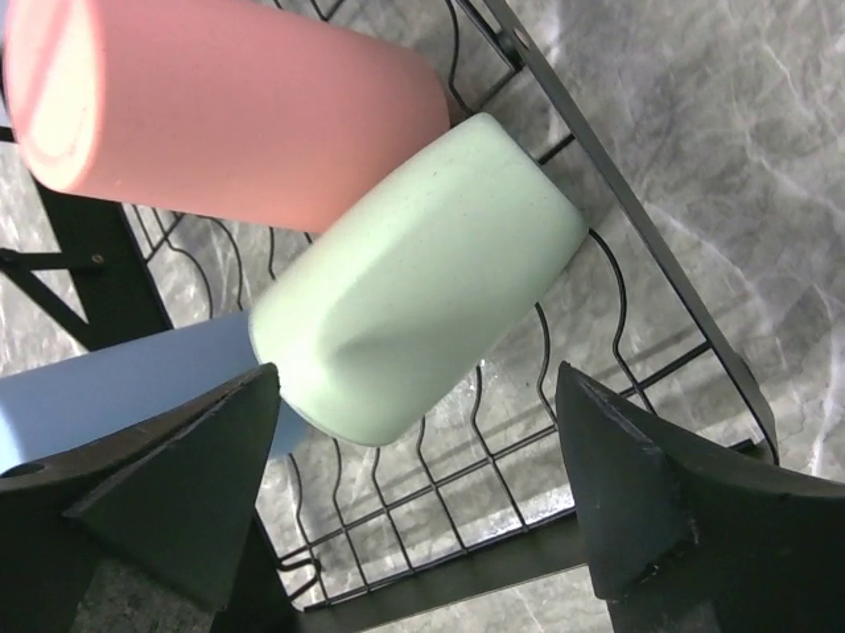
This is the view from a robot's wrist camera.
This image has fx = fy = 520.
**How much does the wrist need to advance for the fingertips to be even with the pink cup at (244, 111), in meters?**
Roughly 0.054 m ahead of the tips.

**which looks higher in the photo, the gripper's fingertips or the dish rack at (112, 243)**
In the photo, the dish rack at (112, 243) appears higher than the gripper's fingertips.

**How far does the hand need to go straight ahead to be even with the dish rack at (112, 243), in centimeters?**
About 17.0 cm along the axis.

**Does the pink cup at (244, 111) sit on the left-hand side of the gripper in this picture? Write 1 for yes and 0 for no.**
1

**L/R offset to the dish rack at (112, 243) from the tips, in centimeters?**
Close to 20.8 cm left.

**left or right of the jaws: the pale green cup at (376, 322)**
Left for the pale green cup at (376, 322).

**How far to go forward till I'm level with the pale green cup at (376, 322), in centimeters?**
Around 1.8 cm forward.

